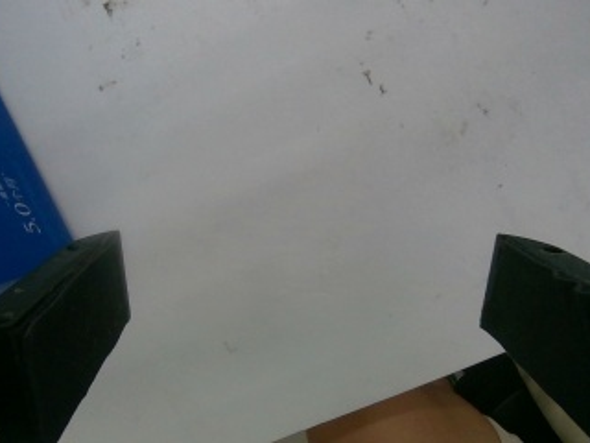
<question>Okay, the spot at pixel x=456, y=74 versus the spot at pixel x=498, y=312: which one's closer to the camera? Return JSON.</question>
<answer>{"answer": "spot at pixel x=498, y=312"}</answer>
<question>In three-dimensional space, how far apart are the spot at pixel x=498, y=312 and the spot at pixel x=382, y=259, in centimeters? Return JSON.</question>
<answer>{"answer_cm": 12.5}</answer>
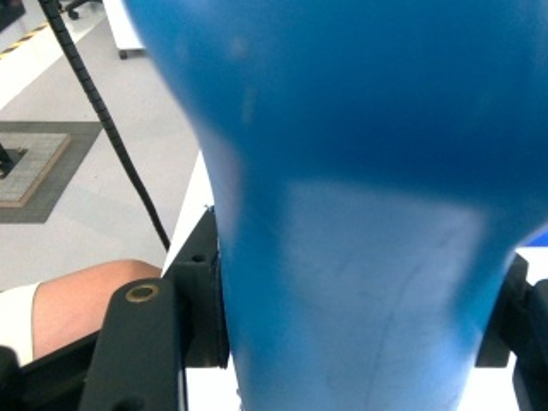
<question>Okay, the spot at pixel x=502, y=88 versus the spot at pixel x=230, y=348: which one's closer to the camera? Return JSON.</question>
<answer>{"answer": "spot at pixel x=502, y=88"}</answer>
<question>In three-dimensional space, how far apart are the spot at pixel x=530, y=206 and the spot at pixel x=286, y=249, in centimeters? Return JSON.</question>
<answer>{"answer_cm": 3.3}</answer>
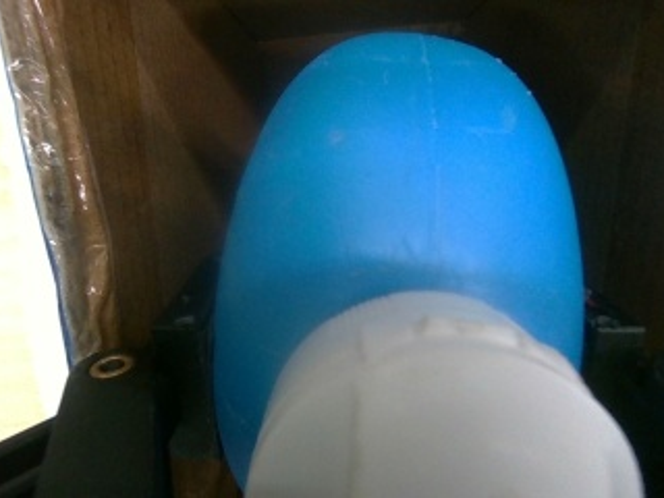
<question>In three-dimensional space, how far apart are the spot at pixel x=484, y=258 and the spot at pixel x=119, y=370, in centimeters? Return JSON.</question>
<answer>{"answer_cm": 5.9}</answer>
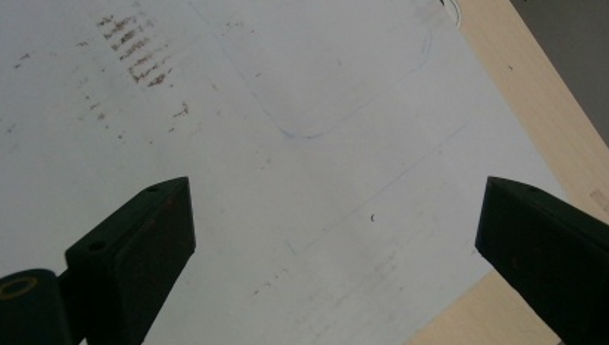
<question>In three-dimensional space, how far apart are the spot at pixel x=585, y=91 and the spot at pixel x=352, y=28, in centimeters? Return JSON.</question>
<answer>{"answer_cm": 57.3}</answer>
